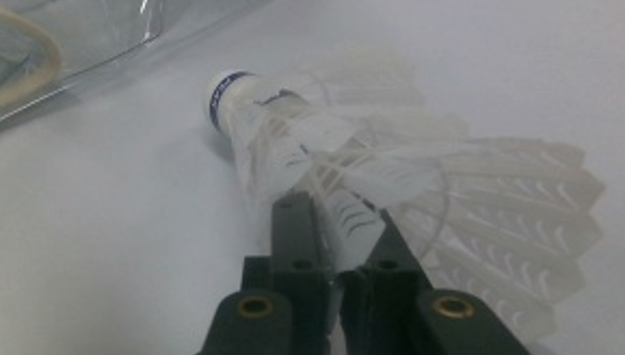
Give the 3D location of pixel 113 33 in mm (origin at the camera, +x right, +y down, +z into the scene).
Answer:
(-106, -76, 246)

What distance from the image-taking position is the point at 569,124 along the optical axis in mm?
177

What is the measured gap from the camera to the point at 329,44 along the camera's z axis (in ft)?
0.745

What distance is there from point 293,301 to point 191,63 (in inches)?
6.98

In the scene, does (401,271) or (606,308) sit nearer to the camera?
(401,271)

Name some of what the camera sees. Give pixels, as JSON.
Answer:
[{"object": "shuttlecock", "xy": [388, 182]}]

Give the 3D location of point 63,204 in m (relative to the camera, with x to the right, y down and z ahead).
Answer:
(-0.095, 0.010, 0.172)

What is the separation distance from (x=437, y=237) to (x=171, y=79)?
0.487ft

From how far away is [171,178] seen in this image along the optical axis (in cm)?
17.6

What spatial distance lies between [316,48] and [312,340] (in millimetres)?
173

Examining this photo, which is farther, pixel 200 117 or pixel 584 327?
pixel 200 117

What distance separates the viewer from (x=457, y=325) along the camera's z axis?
67 mm

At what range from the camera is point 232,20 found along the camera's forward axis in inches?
9.90

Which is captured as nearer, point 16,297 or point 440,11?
point 16,297

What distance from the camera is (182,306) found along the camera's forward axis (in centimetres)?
13.9

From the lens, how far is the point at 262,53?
0.748ft

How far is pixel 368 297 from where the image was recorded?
0.258 feet

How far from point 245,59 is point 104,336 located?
0.464ft
